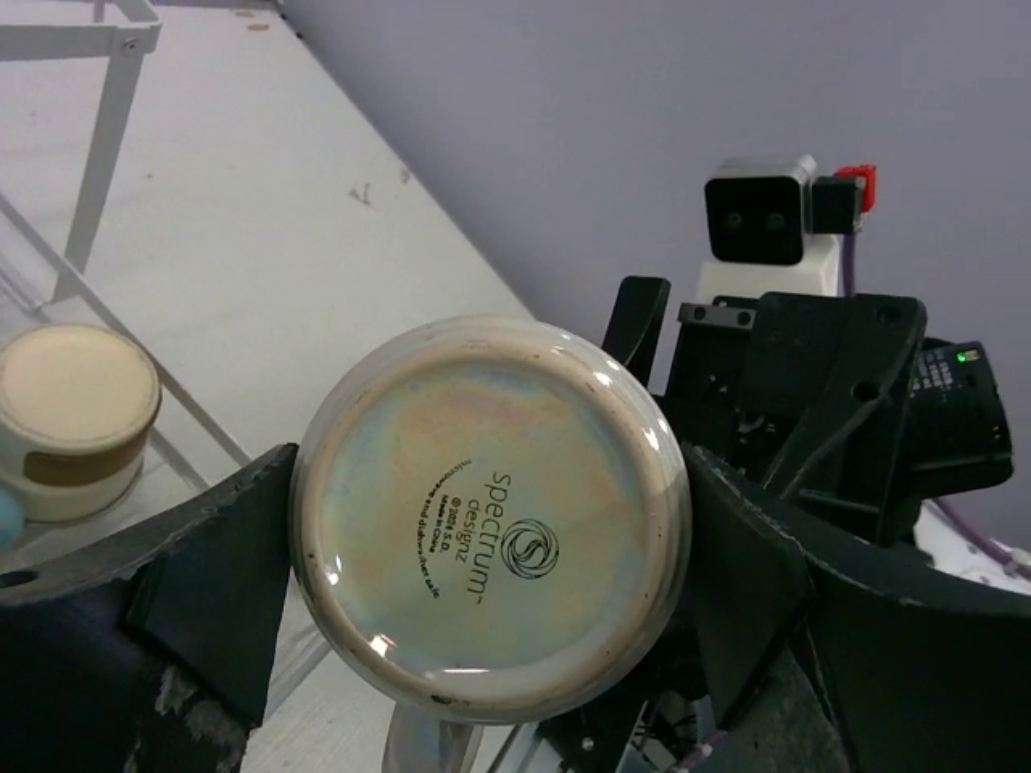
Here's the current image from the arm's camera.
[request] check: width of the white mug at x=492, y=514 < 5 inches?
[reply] yes
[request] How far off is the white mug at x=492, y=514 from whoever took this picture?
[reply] approximately 5.0 inches
